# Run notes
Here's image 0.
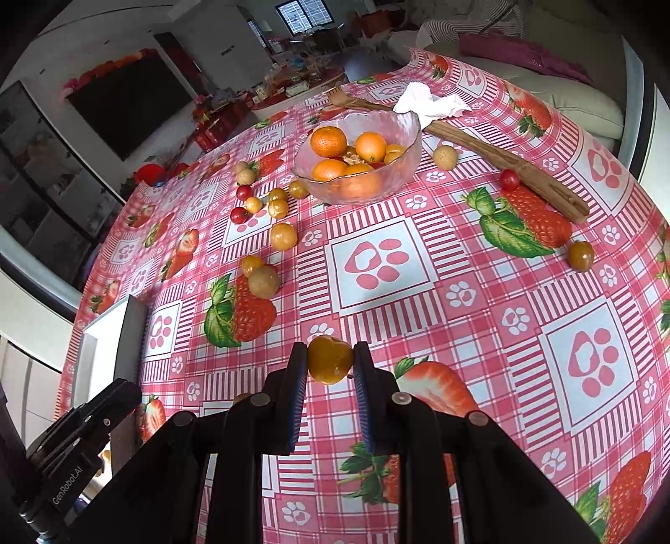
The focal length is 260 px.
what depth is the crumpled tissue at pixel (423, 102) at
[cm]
23.2 cm
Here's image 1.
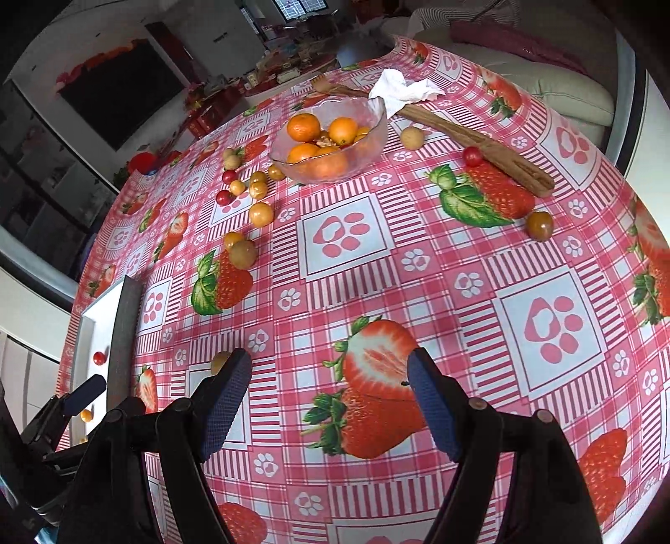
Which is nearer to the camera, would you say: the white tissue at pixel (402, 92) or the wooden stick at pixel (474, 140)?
the wooden stick
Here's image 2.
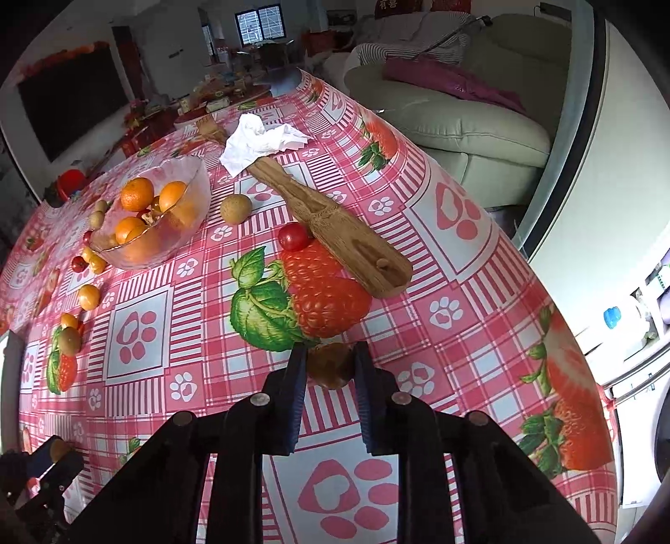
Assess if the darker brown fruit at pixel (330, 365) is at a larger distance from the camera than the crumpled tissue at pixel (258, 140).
no
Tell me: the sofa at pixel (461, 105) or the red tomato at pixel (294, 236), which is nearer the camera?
the red tomato
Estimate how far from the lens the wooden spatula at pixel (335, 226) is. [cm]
17.0 cm
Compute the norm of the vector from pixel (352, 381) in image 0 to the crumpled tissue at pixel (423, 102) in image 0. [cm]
30.2 cm
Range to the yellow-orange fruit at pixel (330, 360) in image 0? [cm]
10.9 cm
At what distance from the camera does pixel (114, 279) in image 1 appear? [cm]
38.7 cm
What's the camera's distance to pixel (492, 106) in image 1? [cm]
20.0 cm
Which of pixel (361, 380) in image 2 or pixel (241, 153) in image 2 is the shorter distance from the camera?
pixel (361, 380) in image 2
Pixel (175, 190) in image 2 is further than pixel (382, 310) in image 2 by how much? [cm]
5.5 cm
